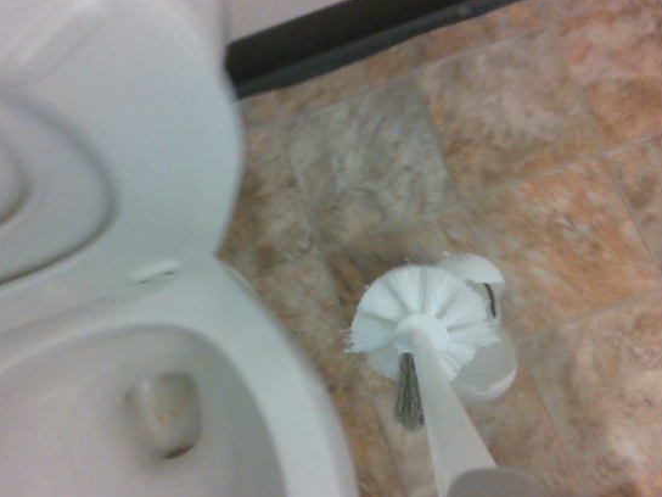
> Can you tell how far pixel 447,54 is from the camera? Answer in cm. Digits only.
100.8
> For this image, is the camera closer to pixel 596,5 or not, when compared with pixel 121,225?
no
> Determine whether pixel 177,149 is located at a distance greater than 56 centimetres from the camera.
no
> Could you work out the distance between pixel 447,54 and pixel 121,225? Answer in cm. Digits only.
65.1
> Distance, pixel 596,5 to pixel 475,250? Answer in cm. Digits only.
38.2
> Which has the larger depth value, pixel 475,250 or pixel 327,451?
pixel 475,250
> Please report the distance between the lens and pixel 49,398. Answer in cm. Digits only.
67.3
